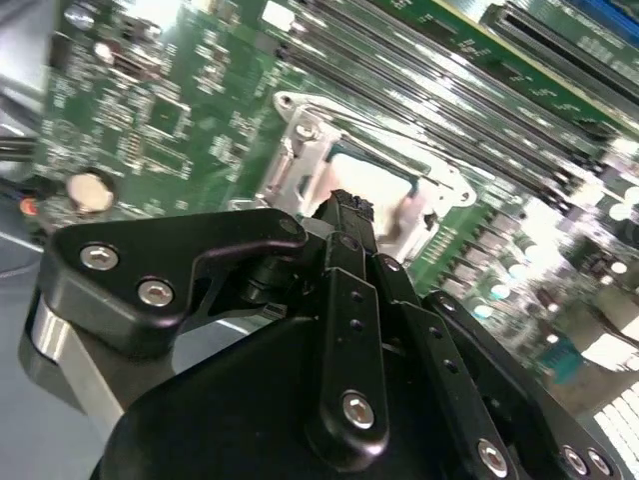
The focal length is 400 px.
pixel of the cpu: (x=368, y=182)
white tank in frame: No.
